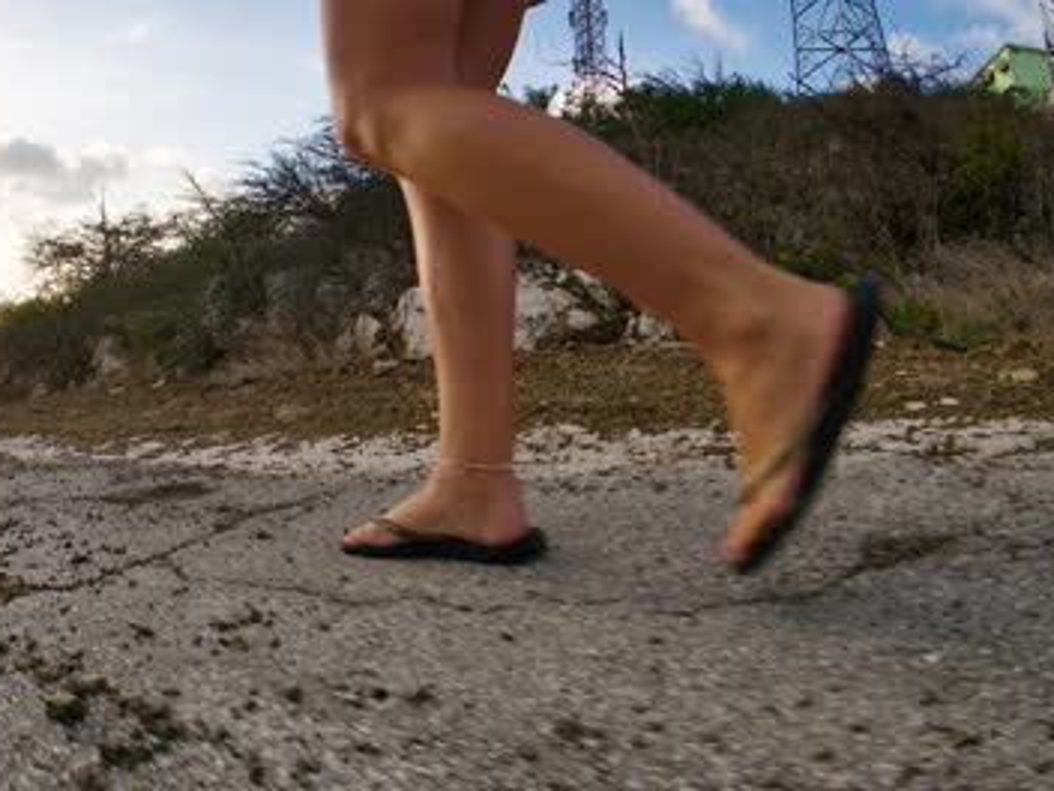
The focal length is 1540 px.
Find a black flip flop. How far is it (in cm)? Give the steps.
Location: (821, 426)
Edge pixels: (747, 573), (878, 283)
Apparent size = √((878 − 747)² + (573 − 283)²) = 318 px
Actual size ≈ 25.0 cm
Depth = focal length × actual size / apparent size = 1540 × 25.0 / 318 = 121.1 cm
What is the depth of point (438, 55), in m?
1.41
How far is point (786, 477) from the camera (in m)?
1.20
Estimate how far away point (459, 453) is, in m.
1.66
